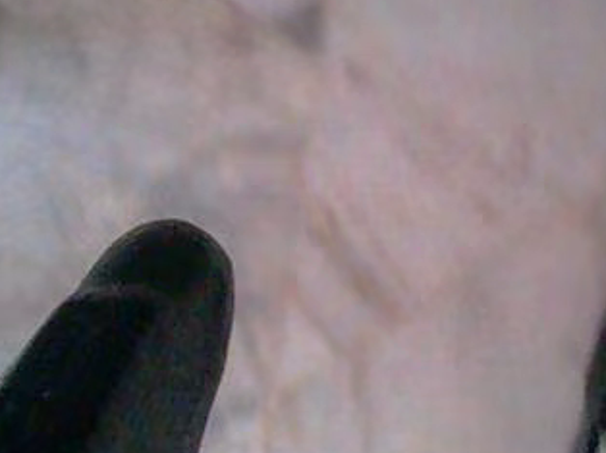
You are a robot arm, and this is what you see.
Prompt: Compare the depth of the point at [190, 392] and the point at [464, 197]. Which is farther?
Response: the point at [464, 197]

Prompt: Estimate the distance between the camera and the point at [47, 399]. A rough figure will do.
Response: approximately 7 cm

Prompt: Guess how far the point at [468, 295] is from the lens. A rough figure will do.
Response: approximately 66 cm

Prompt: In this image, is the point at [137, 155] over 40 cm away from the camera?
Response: yes

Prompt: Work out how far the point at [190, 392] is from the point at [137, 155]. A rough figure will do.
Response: approximately 70 cm

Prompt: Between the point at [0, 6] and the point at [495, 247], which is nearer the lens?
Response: the point at [495, 247]

